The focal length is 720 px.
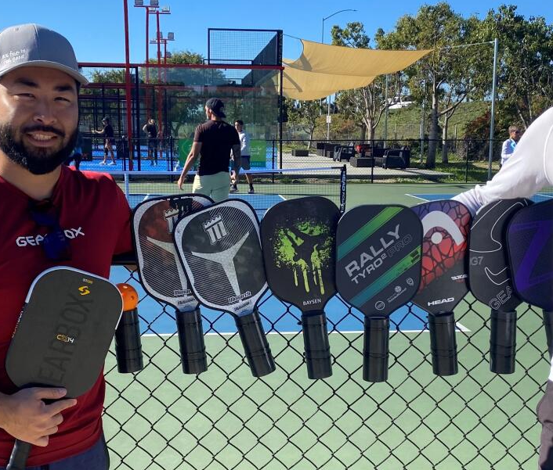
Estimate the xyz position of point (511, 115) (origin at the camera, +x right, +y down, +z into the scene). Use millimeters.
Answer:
(12732, -6501, 38859)

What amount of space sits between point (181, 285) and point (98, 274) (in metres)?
0.30

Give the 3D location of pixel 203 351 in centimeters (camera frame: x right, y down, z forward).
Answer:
(-22, 35, 217)

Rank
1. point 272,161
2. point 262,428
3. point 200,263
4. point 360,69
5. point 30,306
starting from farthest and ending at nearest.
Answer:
point 360,69 → point 272,161 → point 262,428 → point 200,263 → point 30,306

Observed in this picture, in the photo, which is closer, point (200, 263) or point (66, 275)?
point (66, 275)

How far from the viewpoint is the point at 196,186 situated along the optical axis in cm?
1112

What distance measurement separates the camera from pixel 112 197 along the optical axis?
196cm

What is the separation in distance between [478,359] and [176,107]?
19.7 m

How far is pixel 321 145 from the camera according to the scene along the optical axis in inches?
1432

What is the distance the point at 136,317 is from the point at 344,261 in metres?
0.63

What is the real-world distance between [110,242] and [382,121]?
63.0m

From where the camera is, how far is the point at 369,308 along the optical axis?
217 centimetres

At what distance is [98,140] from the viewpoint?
97.5 feet

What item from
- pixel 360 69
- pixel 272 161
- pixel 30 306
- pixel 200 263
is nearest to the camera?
pixel 30 306

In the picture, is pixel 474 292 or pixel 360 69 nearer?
pixel 474 292

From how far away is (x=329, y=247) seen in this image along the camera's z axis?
2.15m

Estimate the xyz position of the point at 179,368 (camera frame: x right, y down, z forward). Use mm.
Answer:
(-723, 1007, 5419)

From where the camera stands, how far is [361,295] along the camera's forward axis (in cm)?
216

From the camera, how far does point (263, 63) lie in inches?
909

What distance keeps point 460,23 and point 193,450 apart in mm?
31270

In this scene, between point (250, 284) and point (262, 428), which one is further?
point (262, 428)

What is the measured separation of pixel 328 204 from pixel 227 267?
1.12 ft

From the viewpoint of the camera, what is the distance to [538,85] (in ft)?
101
